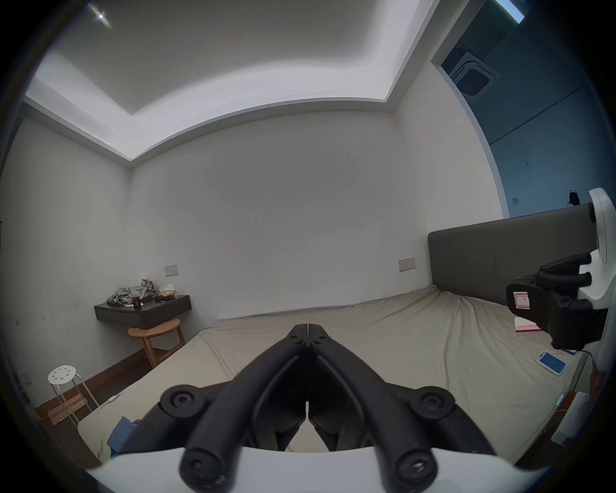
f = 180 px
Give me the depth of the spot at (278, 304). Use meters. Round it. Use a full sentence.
The estimated depth of the spot at (278, 304) from the camera is 1.5 m.
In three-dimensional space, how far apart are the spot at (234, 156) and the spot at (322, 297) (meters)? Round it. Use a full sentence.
The spot at (322, 297) lies at a distance from the spot at (234, 156) of about 1.5 m.
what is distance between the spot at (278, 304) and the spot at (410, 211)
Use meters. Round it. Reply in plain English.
Straight-line distance, the spot at (278, 304) to the spot at (410, 211): 1.4 m.
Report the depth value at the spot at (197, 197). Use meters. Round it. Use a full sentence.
Measured from the camera, the spot at (197, 197) is 1.5 m away.
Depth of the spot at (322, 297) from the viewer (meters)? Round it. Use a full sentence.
Along the camera's viewing axis, the spot at (322, 297) is 1.5 m out.
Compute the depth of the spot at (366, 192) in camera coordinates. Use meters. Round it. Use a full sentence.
The estimated depth of the spot at (366, 192) from the camera is 1.5 m.
